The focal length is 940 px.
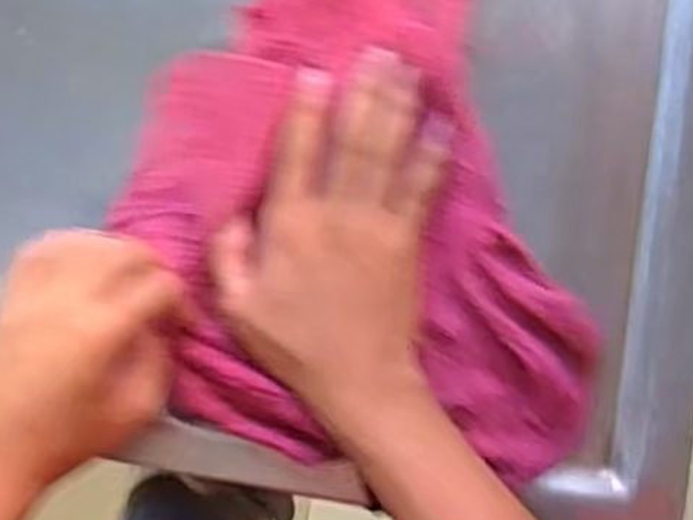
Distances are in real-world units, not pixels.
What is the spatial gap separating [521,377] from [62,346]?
22.0 cm

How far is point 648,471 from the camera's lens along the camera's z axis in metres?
0.47

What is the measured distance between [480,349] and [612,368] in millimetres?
67

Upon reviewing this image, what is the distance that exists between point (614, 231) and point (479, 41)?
12.4cm

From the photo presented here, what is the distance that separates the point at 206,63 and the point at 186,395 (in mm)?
176

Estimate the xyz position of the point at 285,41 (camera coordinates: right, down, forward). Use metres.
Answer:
(-0.033, -0.116, 0.496)

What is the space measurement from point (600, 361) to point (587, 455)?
47mm

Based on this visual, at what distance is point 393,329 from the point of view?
46.2 centimetres

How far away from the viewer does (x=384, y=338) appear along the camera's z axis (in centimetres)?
45.8

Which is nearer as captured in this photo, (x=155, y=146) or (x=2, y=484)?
(x=2, y=484)

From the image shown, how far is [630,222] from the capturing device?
0.48 metres

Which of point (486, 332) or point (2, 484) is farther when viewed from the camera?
point (486, 332)

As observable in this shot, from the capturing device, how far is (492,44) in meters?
0.50

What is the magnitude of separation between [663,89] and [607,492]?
206mm

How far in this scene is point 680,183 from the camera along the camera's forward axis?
0.47 meters

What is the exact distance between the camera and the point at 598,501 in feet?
1.54

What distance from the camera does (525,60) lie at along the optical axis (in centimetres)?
49.3

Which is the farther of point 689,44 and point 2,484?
point 689,44

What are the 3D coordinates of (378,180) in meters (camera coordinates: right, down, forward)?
(0.017, -0.041, 0.484)

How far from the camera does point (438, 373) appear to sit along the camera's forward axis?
0.49 m

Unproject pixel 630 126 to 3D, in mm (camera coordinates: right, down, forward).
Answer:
(147, -69, 481)
